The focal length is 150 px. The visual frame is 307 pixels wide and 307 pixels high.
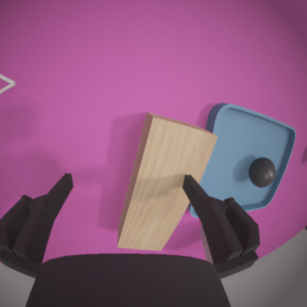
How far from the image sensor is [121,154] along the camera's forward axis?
161 mm

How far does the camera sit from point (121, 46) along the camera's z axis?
0.120 m

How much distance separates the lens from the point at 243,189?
209 mm

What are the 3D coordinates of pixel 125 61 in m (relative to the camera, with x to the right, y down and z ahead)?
(-0.025, -0.091, 0.127)

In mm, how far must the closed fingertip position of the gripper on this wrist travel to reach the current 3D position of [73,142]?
80

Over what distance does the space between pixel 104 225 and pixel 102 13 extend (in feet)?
0.907

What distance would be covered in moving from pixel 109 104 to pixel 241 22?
8.15 inches

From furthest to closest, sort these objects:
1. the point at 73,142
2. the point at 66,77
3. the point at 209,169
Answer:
the point at 209,169, the point at 73,142, the point at 66,77

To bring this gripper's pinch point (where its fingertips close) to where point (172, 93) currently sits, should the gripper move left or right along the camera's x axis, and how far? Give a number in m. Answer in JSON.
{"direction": "right", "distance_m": 0.041}

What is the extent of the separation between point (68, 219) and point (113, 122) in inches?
6.47

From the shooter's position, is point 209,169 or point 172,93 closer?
point 172,93

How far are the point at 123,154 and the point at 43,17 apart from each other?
196 mm

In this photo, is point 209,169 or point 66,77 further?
point 209,169

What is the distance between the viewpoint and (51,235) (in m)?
0.197

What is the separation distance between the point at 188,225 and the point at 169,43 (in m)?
0.253

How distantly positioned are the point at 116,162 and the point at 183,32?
6.50 inches

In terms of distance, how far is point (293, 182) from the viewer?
0.812 feet

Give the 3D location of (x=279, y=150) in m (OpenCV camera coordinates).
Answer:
(0.220, -0.005, 0.196)

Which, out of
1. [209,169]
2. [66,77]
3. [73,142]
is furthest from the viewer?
[209,169]

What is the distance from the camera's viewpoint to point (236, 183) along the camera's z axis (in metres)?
0.201

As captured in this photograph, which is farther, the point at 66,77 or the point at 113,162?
the point at 113,162

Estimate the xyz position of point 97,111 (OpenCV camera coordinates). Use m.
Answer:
(-0.057, -0.043, 0.141)

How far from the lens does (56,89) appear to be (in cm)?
12.3

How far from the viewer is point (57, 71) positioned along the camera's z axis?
0.117 metres

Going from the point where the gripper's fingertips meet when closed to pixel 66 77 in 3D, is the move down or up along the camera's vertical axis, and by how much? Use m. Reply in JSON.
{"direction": "up", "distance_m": 0.103}

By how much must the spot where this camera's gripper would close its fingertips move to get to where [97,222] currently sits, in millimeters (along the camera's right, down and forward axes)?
(-60, 79, 73)

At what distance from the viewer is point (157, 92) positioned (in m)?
0.143
